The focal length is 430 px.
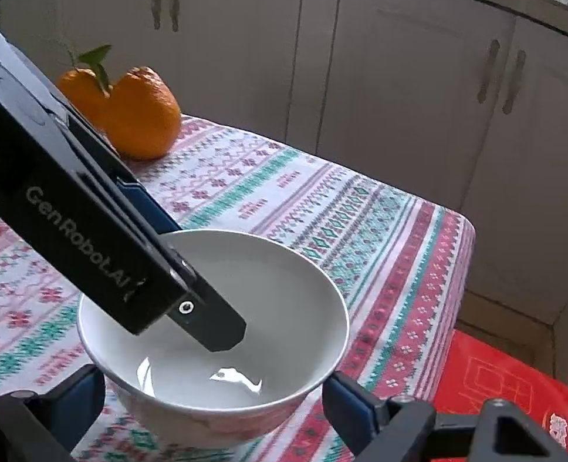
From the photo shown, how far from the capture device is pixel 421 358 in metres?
0.263

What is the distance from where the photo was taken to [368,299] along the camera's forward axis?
303 millimetres

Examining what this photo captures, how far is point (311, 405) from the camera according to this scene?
223 millimetres

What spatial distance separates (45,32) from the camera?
3.979ft

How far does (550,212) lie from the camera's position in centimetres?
87.7

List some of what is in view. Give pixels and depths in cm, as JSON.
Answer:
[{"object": "white bowl", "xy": [283, 324], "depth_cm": 17.9}]

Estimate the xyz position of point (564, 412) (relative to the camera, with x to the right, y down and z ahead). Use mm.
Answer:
(210, 121, 249)

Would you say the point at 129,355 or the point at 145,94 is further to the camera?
the point at 145,94

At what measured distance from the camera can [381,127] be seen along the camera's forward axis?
98.1cm

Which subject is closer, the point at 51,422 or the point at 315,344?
the point at 51,422

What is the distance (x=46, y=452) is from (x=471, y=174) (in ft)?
3.302

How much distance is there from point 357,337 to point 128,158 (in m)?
0.292

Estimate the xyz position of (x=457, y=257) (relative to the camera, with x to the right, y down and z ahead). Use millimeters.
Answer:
(156, 21, 369)

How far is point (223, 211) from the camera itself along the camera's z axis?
370mm

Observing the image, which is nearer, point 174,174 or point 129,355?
point 129,355

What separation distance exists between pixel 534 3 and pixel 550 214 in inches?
18.25

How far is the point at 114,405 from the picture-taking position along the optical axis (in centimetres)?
20.1

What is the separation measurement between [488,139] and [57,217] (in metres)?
0.965
